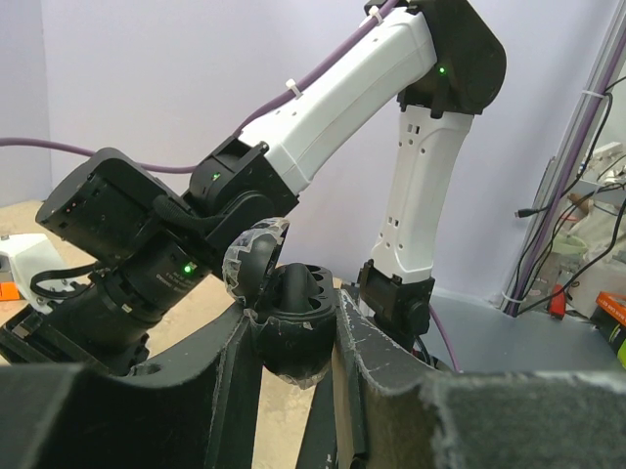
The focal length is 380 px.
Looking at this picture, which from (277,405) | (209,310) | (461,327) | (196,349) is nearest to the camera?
(196,349)

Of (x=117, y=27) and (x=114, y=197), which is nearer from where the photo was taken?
(x=114, y=197)

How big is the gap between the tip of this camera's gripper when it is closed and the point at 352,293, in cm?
59.4

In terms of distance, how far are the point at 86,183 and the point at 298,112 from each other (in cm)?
15.9

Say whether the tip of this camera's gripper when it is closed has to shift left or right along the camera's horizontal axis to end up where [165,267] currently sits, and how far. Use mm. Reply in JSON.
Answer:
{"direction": "left", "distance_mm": 104}

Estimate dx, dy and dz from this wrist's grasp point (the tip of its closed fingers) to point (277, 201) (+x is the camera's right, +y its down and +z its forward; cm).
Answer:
(-2.5, -5.3, 15.5)

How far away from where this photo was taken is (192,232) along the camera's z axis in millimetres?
277

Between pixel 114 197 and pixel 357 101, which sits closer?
pixel 114 197

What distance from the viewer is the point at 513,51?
626mm

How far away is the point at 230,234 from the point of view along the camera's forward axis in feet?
0.918

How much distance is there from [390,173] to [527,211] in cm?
25.7

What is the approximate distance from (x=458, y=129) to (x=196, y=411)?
391mm

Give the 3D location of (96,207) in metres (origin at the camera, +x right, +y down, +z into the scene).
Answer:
(-0.144, -0.019, 0.245)

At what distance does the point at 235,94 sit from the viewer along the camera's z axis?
72.9 centimetres

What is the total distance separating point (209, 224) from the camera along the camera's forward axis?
0.276m

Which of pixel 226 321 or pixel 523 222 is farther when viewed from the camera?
pixel 523 222

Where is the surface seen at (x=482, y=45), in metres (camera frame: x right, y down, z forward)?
(0.147, -0.173, 0.339)

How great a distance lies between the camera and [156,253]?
0.908 ft

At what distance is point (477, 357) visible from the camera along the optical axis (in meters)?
0.585

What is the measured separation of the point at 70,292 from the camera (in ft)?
0.958

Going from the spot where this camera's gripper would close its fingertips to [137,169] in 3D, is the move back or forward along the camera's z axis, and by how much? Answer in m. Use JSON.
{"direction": "forward", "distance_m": 0.110}

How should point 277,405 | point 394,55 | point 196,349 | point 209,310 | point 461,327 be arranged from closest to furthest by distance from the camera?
point 196,349 < point 394,55 < point 277,405 < point 209,310 < point 461,327

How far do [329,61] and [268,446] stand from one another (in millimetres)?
368

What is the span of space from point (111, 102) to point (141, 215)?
2.153 feet

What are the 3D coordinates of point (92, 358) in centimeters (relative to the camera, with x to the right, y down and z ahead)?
(-16.9, 9.0, 28.1)

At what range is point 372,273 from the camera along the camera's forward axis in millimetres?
481

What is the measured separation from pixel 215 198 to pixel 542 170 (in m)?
0.626
